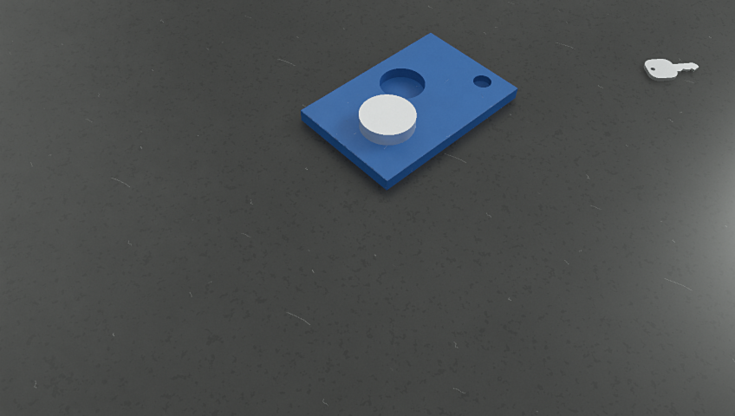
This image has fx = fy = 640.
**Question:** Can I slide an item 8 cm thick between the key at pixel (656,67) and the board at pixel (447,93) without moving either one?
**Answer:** Yes.

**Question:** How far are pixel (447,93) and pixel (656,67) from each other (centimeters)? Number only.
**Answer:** 18

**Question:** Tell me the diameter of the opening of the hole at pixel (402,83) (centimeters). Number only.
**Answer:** 4

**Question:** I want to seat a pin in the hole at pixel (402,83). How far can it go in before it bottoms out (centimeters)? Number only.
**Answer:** 1

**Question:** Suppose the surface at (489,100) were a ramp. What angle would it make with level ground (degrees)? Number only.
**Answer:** 1

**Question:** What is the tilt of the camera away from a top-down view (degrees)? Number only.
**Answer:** 38

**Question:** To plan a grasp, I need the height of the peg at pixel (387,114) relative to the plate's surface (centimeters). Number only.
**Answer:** 1

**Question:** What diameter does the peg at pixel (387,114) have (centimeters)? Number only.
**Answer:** 4

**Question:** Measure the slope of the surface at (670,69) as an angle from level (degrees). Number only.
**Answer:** 1

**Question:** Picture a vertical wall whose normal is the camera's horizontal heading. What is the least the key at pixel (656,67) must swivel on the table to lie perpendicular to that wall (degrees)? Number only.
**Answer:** 82

